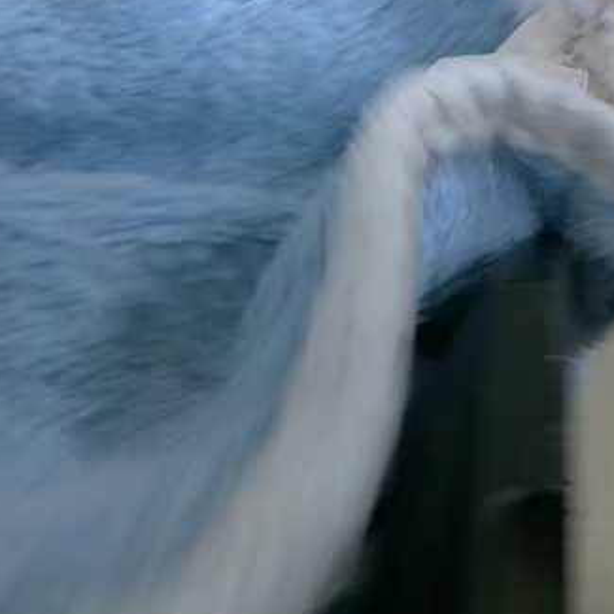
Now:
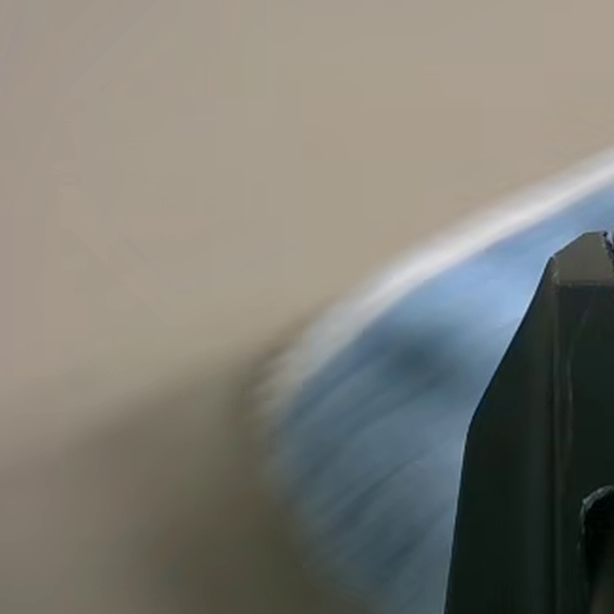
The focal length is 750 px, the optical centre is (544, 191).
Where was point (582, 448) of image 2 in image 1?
on the gripper
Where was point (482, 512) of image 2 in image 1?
on the gripper
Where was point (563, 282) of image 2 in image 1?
on the gripper
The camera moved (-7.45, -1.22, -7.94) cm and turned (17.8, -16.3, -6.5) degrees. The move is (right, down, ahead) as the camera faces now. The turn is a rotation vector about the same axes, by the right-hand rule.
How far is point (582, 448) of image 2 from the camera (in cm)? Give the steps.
Same point in image 1: it moves with the camera, so can't triangulate
Depth by eye ≈ 6.0 cm
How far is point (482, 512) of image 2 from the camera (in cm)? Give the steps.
Same point in image 1: it moves with the camera, so can't triangulate
Depth by eye ≈ 5.8 cm
